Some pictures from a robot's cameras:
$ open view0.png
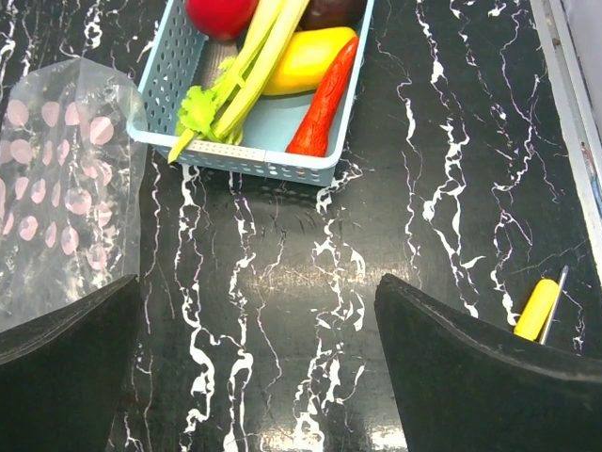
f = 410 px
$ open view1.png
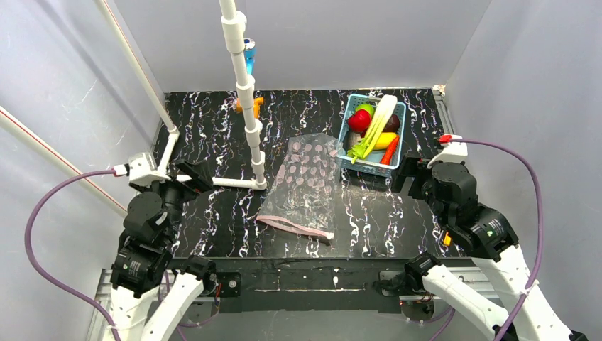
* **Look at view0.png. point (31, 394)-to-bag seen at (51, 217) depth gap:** 309 mm
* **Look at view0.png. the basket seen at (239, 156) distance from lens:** 364 mm
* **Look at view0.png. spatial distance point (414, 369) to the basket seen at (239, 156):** 284 mm
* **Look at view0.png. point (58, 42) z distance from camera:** 524 mm
